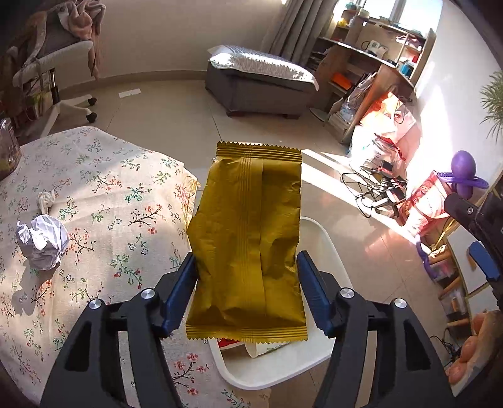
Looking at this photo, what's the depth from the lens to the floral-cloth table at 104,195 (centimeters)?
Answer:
23.5 centimeters.
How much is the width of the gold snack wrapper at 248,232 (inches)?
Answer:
2.5 inches.
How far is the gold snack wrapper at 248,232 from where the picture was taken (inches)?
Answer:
4.2 inches.
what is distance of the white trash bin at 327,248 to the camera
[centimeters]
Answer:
29.4 centimeters.
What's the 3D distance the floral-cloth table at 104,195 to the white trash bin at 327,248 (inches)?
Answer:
14.3 inches.
